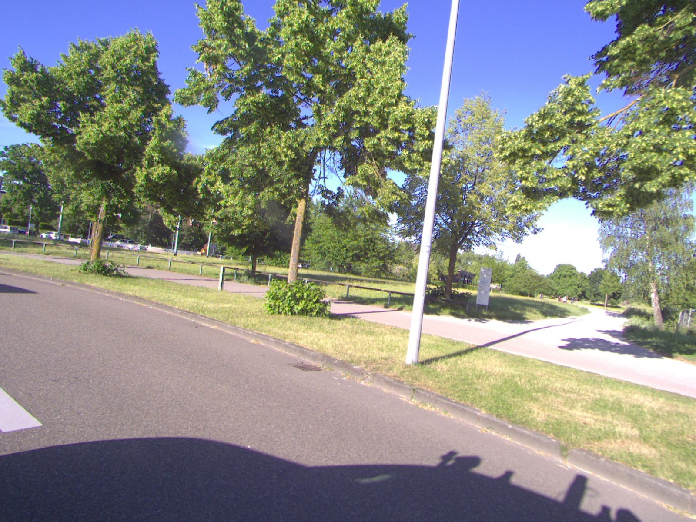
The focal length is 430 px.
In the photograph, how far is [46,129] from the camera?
15335 mm

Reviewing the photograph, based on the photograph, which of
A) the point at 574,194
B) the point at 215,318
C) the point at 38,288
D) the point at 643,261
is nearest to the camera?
the point at 574,194

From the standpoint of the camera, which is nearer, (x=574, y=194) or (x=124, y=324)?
(x=574, y=194)

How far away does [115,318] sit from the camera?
8.82 meters

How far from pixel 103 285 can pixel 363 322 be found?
8256mm

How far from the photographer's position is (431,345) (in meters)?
9.63

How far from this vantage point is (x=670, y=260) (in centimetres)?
2797

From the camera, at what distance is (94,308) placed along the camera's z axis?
9.65 m

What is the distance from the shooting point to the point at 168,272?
941 inches

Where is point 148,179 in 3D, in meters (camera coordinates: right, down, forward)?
(-7.11, -2.82, 15.89)

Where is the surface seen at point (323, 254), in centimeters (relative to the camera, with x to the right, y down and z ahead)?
(-278, -69, 4976)

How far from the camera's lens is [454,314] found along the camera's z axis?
658 inches

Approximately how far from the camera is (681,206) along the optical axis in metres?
28.0

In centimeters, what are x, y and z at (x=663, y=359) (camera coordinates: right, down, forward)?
(872, 262, 1131)

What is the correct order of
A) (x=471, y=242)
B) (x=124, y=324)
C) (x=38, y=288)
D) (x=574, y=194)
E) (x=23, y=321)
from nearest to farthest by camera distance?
(x=574, y=194)
(x=23, y=321)
(x=124, y=324)
(x=38, y=288)
(x=471, y=242)

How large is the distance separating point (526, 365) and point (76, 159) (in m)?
17.1

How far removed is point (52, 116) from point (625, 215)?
17.5 metres

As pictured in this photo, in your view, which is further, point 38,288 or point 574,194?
point 38,288

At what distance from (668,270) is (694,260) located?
1538mm

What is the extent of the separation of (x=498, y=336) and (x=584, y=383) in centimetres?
481

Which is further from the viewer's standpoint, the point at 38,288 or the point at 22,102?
the point at 22,102

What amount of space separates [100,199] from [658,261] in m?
35.3

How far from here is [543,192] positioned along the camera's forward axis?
6.51 meters
